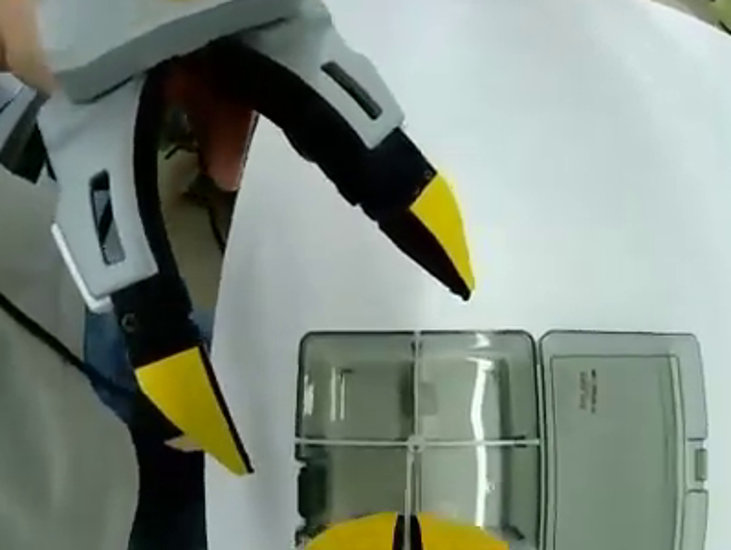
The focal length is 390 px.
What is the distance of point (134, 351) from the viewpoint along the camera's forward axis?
0.292 feet

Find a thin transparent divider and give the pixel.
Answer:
(411, 479)

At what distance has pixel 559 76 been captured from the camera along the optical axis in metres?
0.319

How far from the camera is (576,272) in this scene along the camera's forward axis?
9.10 inches

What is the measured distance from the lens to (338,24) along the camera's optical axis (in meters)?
0.397

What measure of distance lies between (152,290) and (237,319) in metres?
0.163

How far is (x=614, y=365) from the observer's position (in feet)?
0.598

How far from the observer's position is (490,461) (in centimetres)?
19.1

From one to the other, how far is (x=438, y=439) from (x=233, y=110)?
192mm

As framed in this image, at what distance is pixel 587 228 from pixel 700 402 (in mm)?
143

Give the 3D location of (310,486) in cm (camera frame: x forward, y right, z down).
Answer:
(16.6, -2.8, 10.1)

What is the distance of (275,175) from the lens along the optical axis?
0.298 meters

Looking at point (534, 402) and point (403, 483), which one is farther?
point (403, 483)

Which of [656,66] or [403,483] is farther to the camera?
[656,66]

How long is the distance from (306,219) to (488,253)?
5.03 inches

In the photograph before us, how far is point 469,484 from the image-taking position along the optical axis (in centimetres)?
18.7

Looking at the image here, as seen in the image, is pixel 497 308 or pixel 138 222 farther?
pixel 497 308

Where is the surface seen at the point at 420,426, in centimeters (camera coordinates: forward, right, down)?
(20.5, 3.1, 8.5)
